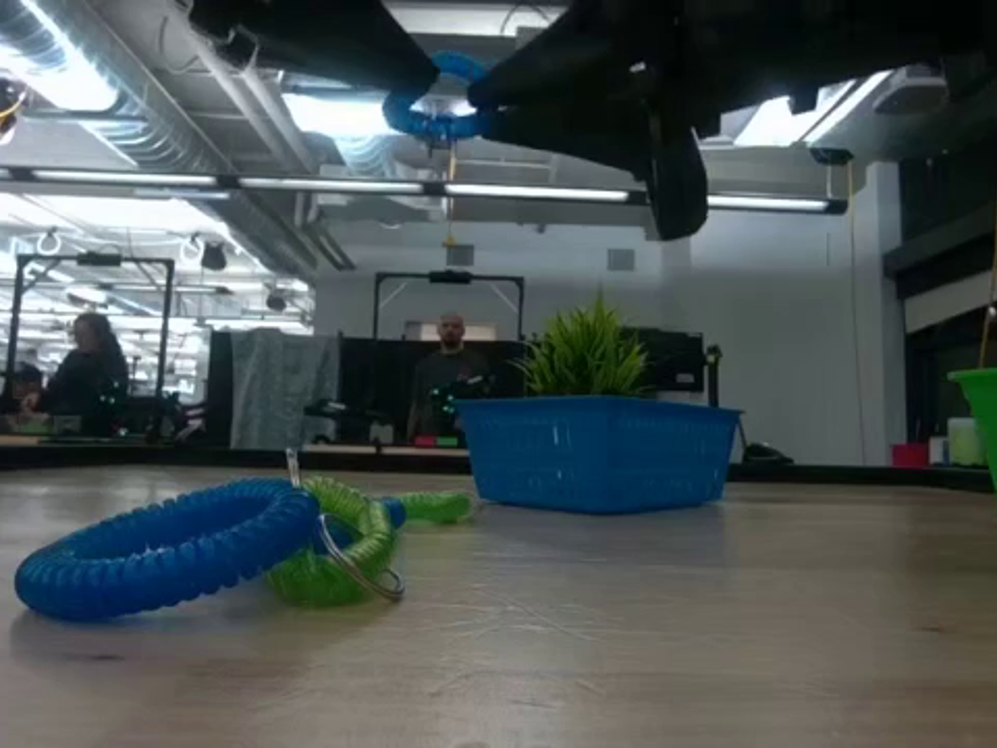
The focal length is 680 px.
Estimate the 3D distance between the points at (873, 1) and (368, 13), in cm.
19.9
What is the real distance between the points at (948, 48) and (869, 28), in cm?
4.1
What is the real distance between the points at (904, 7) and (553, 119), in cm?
14.4
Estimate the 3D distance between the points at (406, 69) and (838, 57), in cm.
18.0
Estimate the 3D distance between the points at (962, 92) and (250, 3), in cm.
28.2
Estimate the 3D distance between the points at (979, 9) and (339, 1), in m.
0.25
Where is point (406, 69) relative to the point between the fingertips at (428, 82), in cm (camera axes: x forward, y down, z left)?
-1.5, 0.1, 0.8
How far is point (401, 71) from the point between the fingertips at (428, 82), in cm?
1.9
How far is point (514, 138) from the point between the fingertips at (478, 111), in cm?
2.0
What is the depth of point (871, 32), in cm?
26.6
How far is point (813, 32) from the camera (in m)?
0.26
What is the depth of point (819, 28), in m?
0.26
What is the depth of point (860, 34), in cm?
26.7
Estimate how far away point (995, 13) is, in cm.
26.0
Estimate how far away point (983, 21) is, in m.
0.26
